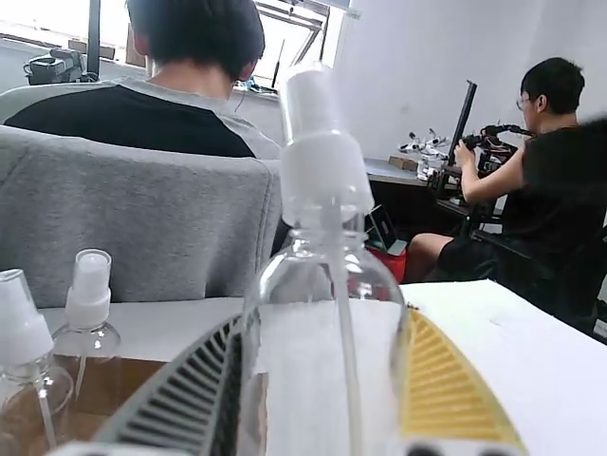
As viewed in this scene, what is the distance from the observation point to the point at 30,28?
194.8 cm

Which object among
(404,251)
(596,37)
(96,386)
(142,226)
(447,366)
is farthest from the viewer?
(596,37)

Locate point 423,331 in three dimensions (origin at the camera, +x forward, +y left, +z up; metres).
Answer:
(0.110, -0.031, -0.026)

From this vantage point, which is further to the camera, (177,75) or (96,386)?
(177,75)

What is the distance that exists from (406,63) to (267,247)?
93.92 inches

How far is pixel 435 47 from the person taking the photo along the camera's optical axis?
102.27 inches

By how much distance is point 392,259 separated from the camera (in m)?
1.605

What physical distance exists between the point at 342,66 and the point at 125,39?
1.160 meters

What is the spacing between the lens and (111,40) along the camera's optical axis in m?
2.028

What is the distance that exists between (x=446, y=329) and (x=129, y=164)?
1.378 feet

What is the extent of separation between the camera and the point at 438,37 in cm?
258.3

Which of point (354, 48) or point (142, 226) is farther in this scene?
point (354, 48)

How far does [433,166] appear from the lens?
6.651 feet

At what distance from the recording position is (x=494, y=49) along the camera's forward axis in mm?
2680

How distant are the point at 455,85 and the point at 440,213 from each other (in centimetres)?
105.8

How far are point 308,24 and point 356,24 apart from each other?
0.275 metres

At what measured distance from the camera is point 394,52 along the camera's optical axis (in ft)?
8.339

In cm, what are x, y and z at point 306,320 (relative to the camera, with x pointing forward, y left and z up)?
(10.1, -0.1, -2.1)

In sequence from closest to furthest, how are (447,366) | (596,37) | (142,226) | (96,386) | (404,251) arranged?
(447,366) → (96,386) → (142,226) → (404,251) → (596,37)

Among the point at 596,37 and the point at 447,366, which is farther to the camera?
the point at 596,37

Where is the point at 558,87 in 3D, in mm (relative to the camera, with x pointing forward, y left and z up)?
(1465, -868, 482)

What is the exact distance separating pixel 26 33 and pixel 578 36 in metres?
2.931

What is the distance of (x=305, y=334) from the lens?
100mm
